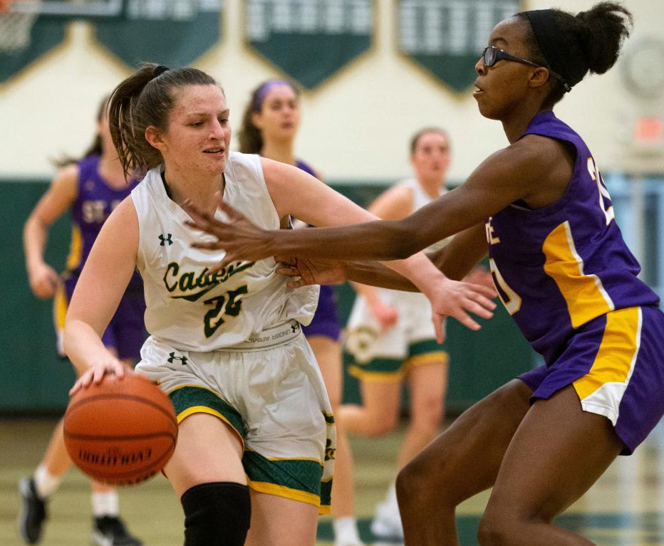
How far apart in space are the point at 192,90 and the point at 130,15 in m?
13.5

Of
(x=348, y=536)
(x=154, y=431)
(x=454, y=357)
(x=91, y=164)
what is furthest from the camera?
(x=454, y=357)

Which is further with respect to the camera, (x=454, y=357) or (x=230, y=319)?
(x=454, y=357)

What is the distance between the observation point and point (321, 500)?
5.74 metres

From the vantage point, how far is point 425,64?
1907cm

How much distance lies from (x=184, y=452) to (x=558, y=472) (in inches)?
40.6

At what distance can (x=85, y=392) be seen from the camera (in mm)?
4659

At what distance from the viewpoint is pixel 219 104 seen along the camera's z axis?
520 centimetres

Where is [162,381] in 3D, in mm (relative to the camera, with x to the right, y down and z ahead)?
(-491, 316, 5297)

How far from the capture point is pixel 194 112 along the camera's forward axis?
16.9ft

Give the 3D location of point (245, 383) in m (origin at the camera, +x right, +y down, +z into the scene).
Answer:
(-0.25, 0.32, 5.29)

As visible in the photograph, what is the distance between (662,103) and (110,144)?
35.4 ft

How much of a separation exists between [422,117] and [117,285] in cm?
1423

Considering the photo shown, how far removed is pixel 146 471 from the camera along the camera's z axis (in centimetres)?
470

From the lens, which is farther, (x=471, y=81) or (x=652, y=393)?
(x=471, y=81)

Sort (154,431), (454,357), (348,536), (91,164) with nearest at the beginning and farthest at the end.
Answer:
(154,431) → (348,536) → (91,164) → (454,357)

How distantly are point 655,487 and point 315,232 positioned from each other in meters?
7.75

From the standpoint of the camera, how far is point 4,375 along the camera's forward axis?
56.4ft

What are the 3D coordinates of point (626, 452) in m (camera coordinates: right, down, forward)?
(0.79, 0.48, 4.92)

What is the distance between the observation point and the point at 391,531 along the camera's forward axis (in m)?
9.46

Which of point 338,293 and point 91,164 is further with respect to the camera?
point 338,293

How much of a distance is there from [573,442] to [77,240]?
5854 millimetres

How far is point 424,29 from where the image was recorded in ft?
62.2
